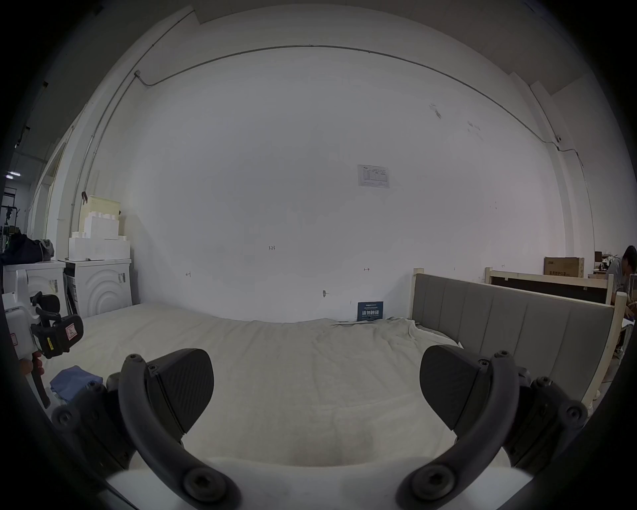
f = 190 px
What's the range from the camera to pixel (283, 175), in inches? Pixel (283, 175) sits about 47.0 in away.
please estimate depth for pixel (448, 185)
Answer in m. Pixel (448, 185) sits about 1.229 m away.
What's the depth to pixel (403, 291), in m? It's 1.216 m away.
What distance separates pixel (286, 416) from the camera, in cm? Estimated at 36.9 cm.
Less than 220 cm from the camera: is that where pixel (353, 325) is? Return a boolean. true
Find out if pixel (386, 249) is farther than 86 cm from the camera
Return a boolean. true
